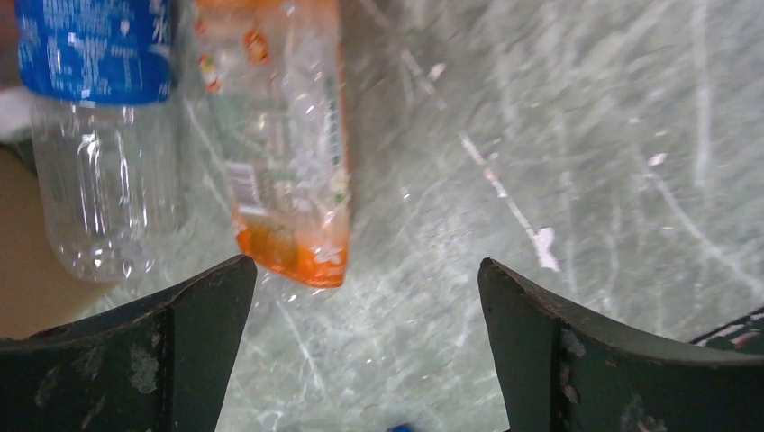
The lateral shift required before the jaws line up with the blue-labelled bottle located at (94, 44) is 122 millimeters left.
The forward offset of the blue-labelled bottle located at (94, 44) from the gripper's fingertips along the tool axis is 85 millimeters.
